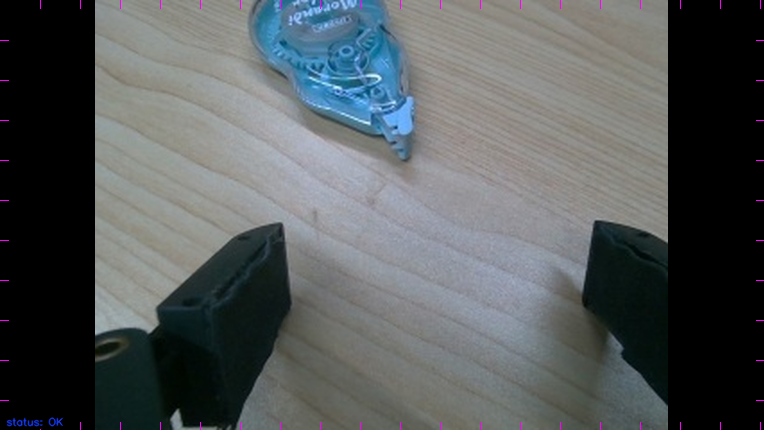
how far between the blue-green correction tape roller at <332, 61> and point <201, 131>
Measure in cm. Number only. 5.0
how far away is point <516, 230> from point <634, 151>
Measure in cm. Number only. 5.2
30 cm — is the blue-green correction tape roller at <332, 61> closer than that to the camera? Yes
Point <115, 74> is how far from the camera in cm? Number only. 15.1
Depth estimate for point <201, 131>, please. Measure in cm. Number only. 13.5
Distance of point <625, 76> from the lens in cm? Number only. 14.0
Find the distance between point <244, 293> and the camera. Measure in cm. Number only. 6.8
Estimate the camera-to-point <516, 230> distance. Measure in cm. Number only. 11.1
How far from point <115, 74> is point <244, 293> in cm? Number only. 13.1
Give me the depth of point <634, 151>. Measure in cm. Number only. 12.3
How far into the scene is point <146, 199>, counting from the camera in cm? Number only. 12.2
